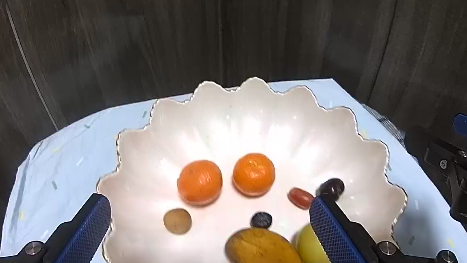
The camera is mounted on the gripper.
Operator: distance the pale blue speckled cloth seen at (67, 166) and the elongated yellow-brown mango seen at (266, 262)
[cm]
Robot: 27.4 cm
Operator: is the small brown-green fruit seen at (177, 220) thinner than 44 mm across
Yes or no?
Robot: yes
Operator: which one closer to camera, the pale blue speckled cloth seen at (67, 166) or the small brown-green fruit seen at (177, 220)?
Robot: the small brown-green fruit
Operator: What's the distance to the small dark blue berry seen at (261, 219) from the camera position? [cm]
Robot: 22.6 cm
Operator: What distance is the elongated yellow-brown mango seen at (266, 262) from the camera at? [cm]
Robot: 17.2 cm
